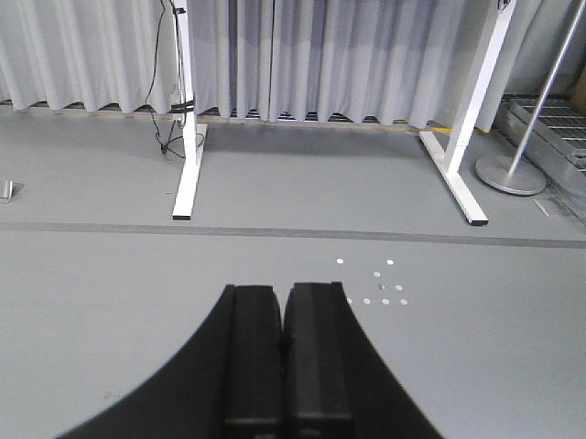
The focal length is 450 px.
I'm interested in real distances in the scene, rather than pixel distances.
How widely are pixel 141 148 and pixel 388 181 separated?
3.344ft

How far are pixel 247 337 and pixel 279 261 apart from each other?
4.216 ft

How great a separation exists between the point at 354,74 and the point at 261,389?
2.05m

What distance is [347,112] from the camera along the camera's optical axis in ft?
7.08

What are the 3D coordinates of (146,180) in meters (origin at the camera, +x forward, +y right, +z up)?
(1.690, -0.510, 0.070)

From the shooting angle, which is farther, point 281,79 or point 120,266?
point 281,79

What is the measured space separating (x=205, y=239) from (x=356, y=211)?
0.55 m

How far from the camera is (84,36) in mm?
1897

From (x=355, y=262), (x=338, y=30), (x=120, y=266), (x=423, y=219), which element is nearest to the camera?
(x=120, y=266)

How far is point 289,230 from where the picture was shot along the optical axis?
1.51 metres

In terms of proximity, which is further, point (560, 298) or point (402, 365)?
point (560, 298)

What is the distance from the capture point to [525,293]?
4.381ft

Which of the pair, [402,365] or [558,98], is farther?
[558,98]

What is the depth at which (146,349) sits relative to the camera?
1.10 m

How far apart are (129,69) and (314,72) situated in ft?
2.69

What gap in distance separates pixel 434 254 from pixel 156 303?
34.21 inches

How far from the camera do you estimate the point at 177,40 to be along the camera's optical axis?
1470 millimetres

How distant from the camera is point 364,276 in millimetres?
1353

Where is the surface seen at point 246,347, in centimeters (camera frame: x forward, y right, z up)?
(10.6, -0.8, -3.5)

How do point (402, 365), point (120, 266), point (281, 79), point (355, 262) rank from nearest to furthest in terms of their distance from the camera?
point (402, 365) < point (120, 266) < point (355, 262) < point (281, 79)

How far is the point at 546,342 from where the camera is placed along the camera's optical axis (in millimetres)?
1192

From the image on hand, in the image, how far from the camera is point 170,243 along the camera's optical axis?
141.2 cm

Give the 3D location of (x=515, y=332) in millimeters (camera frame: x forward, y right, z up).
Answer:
(1215, 623, -358)
